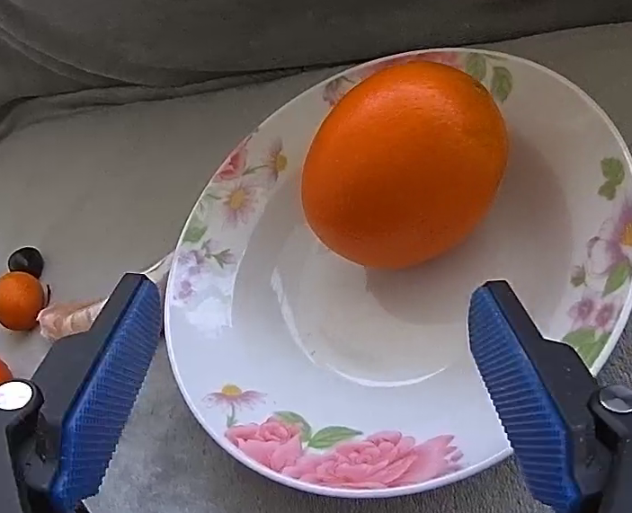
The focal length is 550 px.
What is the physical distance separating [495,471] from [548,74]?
14.1 cm

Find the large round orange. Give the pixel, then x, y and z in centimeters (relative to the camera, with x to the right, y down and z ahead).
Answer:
(404, 166), at (2.7, -2.7, 16.4)

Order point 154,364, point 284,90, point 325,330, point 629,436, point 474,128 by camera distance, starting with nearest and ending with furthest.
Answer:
point 629,436
point 474,128
point 325,330
point 154,364
point 284,90

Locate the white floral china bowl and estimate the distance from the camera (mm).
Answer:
[334, 463], 160 mm

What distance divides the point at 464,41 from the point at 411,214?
0.447ft

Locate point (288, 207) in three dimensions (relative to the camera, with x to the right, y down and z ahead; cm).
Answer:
(-1.2, -2.2, 24.1)

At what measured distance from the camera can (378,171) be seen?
165 millimetres

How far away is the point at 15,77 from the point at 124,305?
0.42 metres

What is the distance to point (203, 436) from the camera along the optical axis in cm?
21.7

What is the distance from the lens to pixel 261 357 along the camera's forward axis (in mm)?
207

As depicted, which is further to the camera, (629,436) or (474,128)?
(474,128)

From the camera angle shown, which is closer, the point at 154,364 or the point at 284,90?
the point at 154,364

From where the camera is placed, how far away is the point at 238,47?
0.996 feet

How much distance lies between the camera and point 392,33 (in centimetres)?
26.8

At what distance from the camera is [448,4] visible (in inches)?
9.61

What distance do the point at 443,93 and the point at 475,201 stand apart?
0.04 m

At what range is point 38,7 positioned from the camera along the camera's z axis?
31.2 cm

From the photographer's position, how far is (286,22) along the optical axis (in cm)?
27.7

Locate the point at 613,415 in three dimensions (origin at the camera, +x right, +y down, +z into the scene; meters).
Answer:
(0.044, 0.026, 0.073)
